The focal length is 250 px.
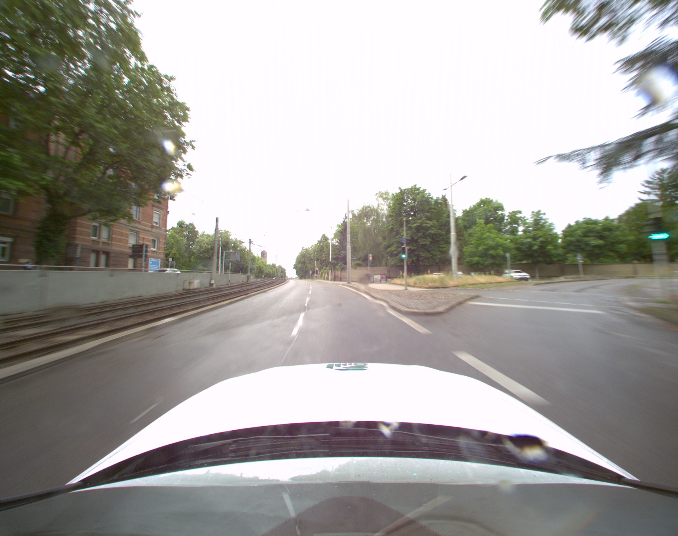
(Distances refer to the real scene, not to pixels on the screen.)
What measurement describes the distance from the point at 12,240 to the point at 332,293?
2724cm

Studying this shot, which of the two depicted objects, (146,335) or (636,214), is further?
(636,214)

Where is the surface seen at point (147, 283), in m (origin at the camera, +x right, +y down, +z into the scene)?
(-13.63, 1.12, 17.61)

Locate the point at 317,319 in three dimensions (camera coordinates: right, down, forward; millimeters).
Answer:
(-809, 1598, 7688)

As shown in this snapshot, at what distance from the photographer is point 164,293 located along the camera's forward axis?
18.0m

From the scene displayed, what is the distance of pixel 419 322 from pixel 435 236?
35.5 metres

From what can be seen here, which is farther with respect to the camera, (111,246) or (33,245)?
(111,246)

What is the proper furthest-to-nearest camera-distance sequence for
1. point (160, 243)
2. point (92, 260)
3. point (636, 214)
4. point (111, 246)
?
point (636, 214), point (160, 243), point (111, 246), point (92, 260)

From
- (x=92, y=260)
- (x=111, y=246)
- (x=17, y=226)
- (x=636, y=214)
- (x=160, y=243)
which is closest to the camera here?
(x=17, y=226)

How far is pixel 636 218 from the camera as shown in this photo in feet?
123

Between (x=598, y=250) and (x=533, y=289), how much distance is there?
2928 cm

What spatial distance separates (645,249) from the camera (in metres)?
35.4

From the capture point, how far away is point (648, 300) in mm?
9187

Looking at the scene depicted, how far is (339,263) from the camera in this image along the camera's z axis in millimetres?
46371

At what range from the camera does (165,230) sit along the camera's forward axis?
36.8 metres

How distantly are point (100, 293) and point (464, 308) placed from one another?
18214 mm

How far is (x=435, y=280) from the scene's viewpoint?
20270 millimetres

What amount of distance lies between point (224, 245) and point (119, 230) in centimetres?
4009

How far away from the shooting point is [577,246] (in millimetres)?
34898

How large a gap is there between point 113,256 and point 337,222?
3807 cm

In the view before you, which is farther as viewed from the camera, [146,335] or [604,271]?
[604,271]

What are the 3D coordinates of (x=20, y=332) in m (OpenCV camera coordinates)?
(-8.67, 1.74, 6.80)

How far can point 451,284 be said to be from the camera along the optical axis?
1742 cm
